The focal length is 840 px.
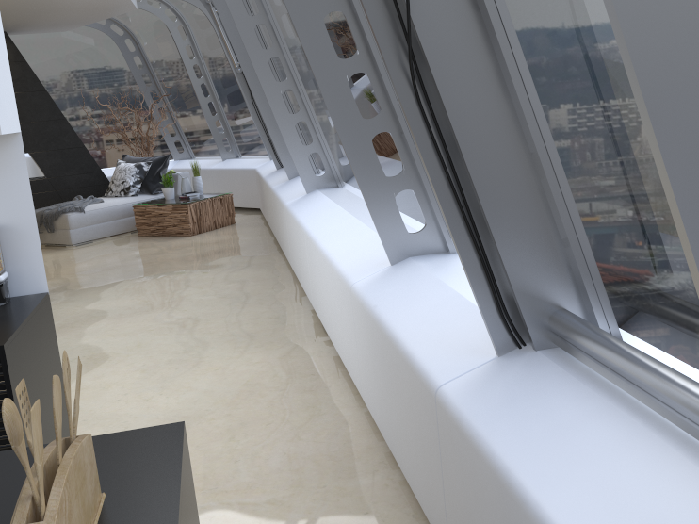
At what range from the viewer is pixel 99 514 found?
1.49 m

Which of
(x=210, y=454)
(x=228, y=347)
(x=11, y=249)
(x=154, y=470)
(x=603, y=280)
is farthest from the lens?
(x=228, y=347)

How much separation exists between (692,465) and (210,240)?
8.58 meters

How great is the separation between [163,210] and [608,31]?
9.29 metres

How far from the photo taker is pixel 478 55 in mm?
2299

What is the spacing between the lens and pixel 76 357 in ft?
18.4

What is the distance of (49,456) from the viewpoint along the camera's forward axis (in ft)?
4.59

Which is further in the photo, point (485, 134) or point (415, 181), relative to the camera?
point (415, 181)

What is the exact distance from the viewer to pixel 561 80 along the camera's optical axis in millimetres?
2027

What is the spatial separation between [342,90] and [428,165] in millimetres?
1550

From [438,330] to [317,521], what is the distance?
33.4 inches

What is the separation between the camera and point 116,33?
13361 millimetres

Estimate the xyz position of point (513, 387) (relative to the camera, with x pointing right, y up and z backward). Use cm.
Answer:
(46, -35, -234)

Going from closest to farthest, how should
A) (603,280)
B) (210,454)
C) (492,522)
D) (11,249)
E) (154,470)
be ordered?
1. (154,470)
2. (492,522)
3. (603,280)
4. (11,249)
5. (210,454)

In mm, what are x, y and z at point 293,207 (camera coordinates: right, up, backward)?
(-471, 457, -7035)

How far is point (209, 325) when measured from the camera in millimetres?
6071

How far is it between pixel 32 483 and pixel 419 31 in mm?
1535

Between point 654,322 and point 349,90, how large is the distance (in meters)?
2.13

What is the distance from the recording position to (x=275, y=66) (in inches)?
336

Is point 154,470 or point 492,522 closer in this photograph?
point 154,470

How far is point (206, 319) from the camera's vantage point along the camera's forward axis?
6271 mm

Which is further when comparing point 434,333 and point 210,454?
point 210,454

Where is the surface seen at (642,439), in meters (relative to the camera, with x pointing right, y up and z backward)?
(0.65, -0.39, -1.84)
